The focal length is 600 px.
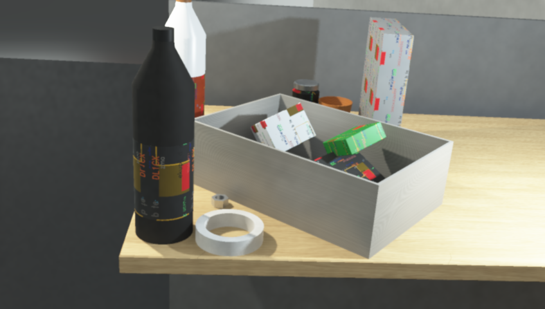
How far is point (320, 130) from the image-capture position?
120.8 cm

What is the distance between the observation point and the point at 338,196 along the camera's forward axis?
2.949 ft

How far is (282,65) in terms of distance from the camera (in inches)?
62.30

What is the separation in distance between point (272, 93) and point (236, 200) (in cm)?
62.1

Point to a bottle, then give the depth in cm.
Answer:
(163,143), 83.8 cm

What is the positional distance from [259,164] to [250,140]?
0.041 meters

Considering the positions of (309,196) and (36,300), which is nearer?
(309,196)

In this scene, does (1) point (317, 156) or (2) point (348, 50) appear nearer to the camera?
(1) point (317, 156)

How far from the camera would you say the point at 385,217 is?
2.953 ft

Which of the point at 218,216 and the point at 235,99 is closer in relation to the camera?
the point at 218,216

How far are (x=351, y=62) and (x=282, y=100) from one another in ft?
1.339

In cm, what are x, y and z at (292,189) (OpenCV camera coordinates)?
(3.2, 5.5, 95.2)

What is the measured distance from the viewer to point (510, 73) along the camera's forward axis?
5.330ft

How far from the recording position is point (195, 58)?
1.188 m

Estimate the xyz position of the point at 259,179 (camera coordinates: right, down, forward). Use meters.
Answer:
(-0.021, 0.041, 0.992)

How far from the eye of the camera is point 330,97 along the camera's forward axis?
4.548 feet

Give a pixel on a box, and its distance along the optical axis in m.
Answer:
(385, 71), 1.147 m

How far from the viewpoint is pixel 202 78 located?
1.219 m

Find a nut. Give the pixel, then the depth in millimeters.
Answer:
(220, 201), 1013 millimeters

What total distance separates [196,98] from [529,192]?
2.213ft
